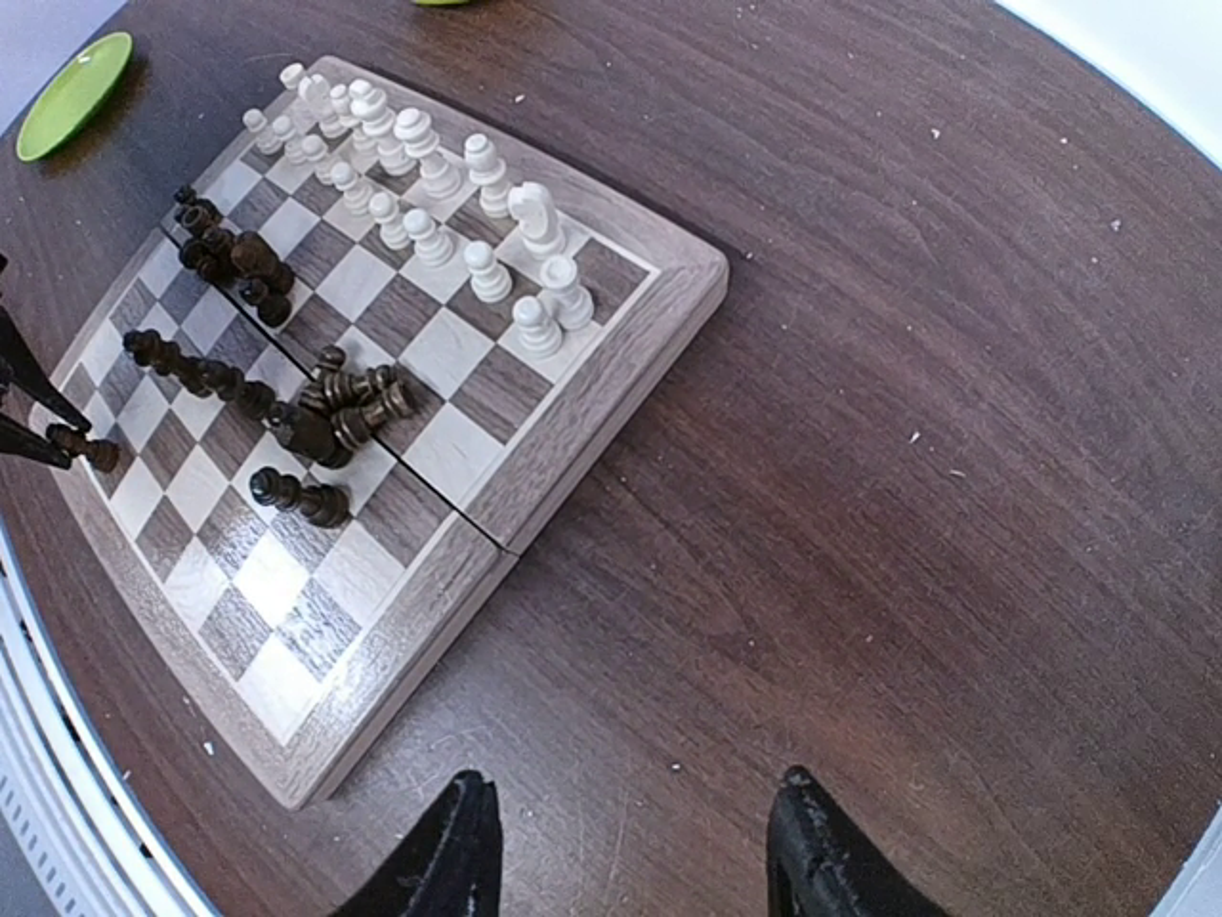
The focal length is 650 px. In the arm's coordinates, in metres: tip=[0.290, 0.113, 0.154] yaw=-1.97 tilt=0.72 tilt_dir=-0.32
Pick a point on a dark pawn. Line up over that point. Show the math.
Dark pawn: pixel (325, 505)
Where the gripper would land: (659, 713)
Offset right in the picture ≈ -0.119 m
Offset up in the picture ≈ 0.074 m
Picture right, in the arm's axes = (cos(yaw), sin(yaw)) = (cos(-1.97), sin(-1.97)) = (-0.389, -0.921)
Picture up, in the arm's axes = (-sin(yaw), cos(yaw)) = (0.921, -0.389)
Move = offset right × picture right + offset up × picture up = -0.119 × (-0.389, -0.921) + 0.074 × (0.921, -0.389) = (0.114, 0.081) m
Goal = tip + move = (0.290, 0.113) + (0.114, 0.081) = (0.404, 0.194) m
Distance to move = √(0.114² + 0.081²) = 0.140 m
Lined up before the move (within 0.02 m)? 0.140 ≥ 0.02, so no
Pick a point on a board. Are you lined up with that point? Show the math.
Board: pixel (298, 631)
Where the gripper would land: (659, 713)
Offset right in the picture ≈ -0.139 m
Offset up in the picture ≈ 0.027 m
Picture right, in the arm's axes = (cos(yaw), sin(yaw)) = (cos(-1.97), sin(-1.97)) = (-0.389, -0.921)
Picture up, in the arm's axes = (-sin(yaw), cos(yaw)) = (0.921, -0.389)
Move = offset right × picture right + offset up × picture up = -0.139 × (-0.389, -0.921) + 0.027 × (0.921, -0.389) = (0.079, 0.118) m
Goal = tip + move = (0.290, 0.113) + (0.079, 0.118) = (0.369, 0.231) m
Distance to move = √(0.079² + 0.118²) = 0.142 m
Lined up (within 0.02 m)? 0.142 ≥ 0.02, so no
